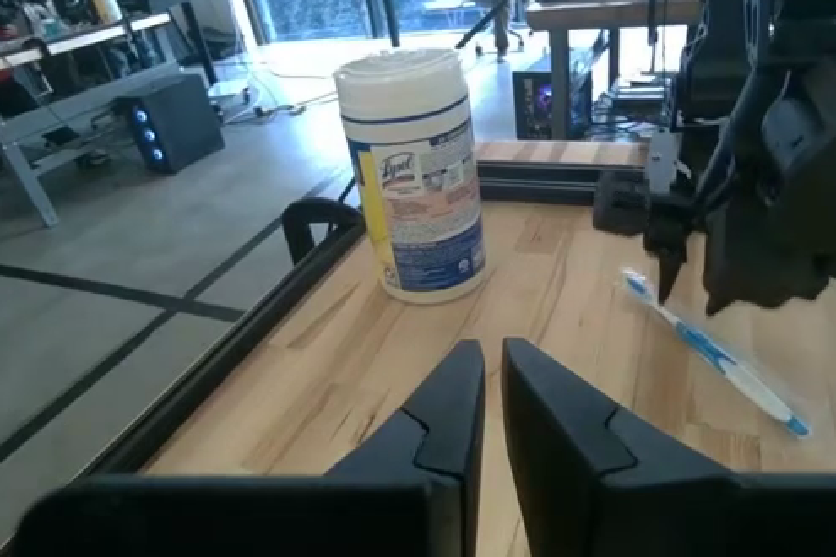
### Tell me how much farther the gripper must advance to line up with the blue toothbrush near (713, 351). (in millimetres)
In the pointing direction, the distance still to close between the jaws and the blue toothbrush near (713, 351) is 260 mm.

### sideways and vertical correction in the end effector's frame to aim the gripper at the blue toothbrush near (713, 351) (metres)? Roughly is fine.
The sideways and vertical offset from the gripper's axis to the blue toothbrush near (713, 351) is 0.19 m right and 0.15 m down.

